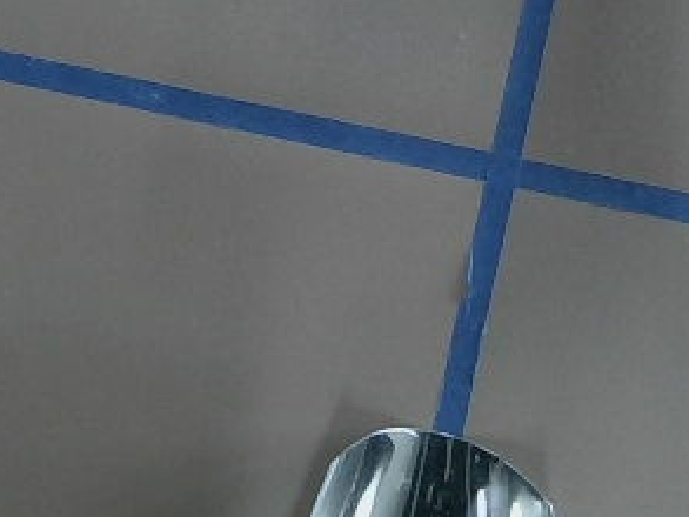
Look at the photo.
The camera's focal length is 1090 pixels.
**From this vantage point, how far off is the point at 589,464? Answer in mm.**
356 millimeters

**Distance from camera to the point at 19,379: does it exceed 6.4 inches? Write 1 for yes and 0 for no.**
1

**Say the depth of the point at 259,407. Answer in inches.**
13.9 inches

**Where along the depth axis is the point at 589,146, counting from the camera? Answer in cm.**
36.3 centimeters

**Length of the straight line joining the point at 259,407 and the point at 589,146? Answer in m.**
0.138 meters

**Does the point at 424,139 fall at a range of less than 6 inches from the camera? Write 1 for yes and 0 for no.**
0

